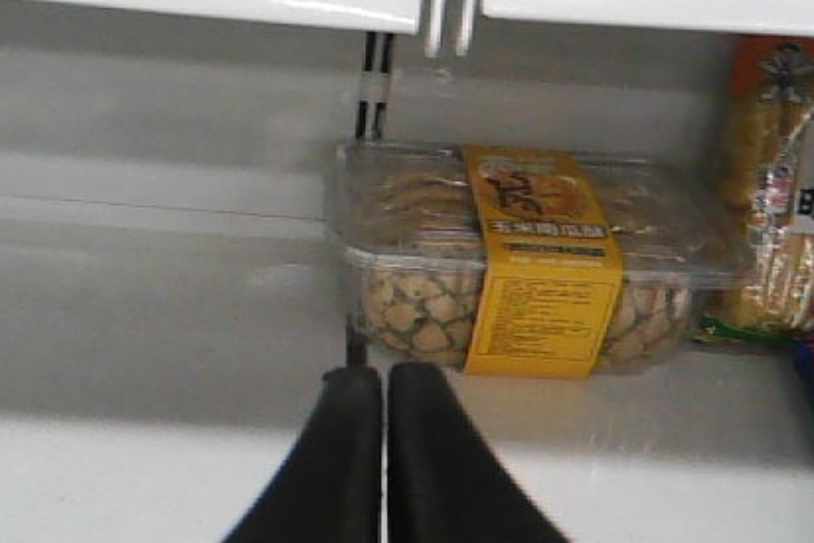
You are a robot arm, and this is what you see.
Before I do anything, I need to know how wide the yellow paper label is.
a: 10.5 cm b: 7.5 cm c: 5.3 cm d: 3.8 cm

b

